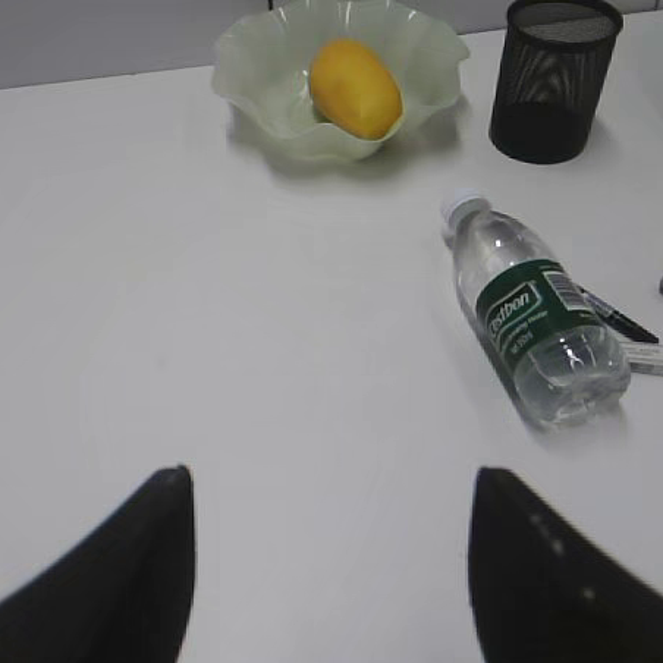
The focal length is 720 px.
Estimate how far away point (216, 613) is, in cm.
34.8
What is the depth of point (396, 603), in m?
0.350
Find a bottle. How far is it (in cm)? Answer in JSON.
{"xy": [563, 358], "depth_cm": 38.3}
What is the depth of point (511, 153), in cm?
57.8
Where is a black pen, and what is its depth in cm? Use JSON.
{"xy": [638, 330], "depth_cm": 45.1}
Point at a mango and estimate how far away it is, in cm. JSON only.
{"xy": [354, 91], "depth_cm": 56.1}
